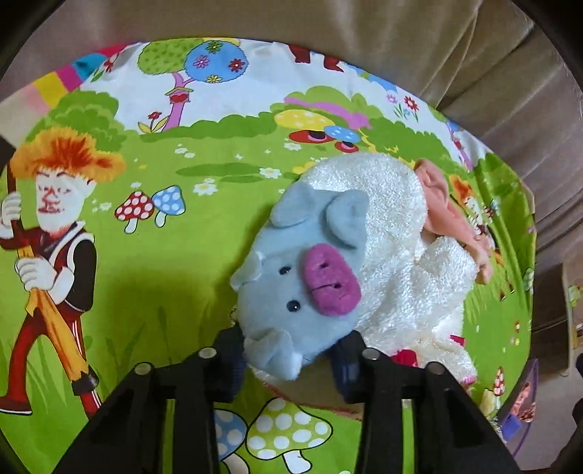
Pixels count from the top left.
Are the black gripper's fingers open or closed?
Open, with a gap between them
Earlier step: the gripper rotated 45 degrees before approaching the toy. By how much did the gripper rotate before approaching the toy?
45 degrees
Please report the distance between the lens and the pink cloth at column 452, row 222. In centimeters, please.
Approximately 16.4cm
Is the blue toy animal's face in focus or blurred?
Focused
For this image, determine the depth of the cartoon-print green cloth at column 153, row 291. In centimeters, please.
Approximately 13.4cm
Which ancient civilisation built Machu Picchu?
The Inca
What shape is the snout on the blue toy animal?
The snout is a rounded oval.
